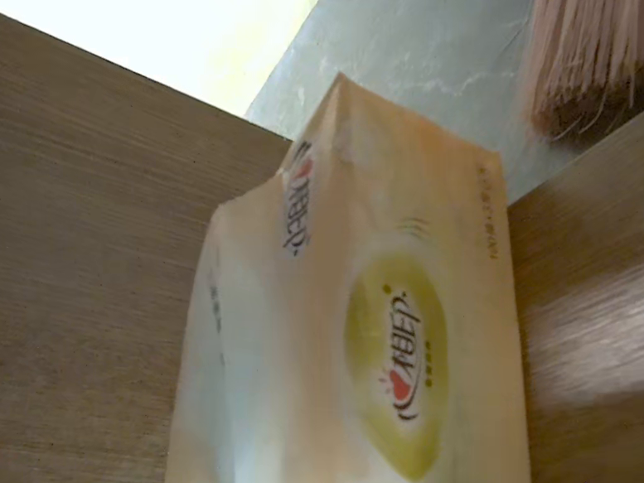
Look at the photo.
measured depth of the spot at (74, 350) = 21.6 cm
distance from camera to the spot at (524, 50) = 19.2 cm
the spot at (74, 350) to the spot at (524, 50) dist = 18.8 cm
the spot at (203, 8) vs the spot at (353, 316) farther = The spot at (203, 8)
the spot at (621, 235) depth (from camera) = 10.7 cm
the spot at (356, 284) z distance from camera = 10.2 cm
the spot at (413, 237) z-depth = 11.4 cm
